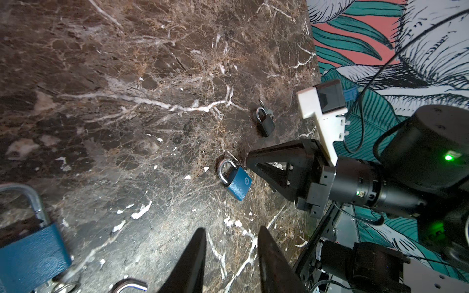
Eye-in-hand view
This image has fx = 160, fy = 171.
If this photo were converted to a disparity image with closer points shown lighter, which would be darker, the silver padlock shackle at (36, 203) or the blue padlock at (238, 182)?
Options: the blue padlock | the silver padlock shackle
the blue padlock
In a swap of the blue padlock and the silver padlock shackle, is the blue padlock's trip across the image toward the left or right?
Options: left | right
left
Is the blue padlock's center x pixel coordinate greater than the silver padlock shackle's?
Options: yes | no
yes
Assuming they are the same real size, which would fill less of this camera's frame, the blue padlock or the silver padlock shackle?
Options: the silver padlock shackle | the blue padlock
the blue padlock
